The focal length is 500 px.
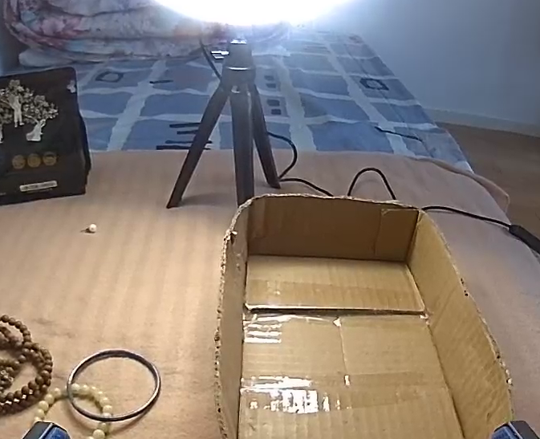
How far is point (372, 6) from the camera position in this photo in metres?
1.57

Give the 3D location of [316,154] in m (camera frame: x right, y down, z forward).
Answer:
(0.063, -0.089, 0.666)

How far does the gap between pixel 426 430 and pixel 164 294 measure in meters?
0.24

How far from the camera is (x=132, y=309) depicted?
398mm

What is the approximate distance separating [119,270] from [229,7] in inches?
10.19

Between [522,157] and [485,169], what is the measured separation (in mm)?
252

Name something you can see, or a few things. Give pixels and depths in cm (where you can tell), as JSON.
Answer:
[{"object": "cardboard box", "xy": [468, 311], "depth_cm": 32.7}, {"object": "pale bead bracelet", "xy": [101, 427]}]

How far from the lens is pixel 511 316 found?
0.41 m

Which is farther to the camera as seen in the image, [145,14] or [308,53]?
[308,53]

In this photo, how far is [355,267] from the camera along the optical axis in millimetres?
448

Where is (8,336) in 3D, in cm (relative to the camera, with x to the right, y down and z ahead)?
(-21.2, 8.8, 34.9)

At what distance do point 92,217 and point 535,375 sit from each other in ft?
1.53

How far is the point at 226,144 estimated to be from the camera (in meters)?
0.72

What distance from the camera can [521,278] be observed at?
0.47 meters

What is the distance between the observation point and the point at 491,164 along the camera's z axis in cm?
149.6

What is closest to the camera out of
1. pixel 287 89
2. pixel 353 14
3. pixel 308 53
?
pixel 287 89

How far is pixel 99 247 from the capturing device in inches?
18.47

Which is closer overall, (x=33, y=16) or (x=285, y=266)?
(x=285, y=266)
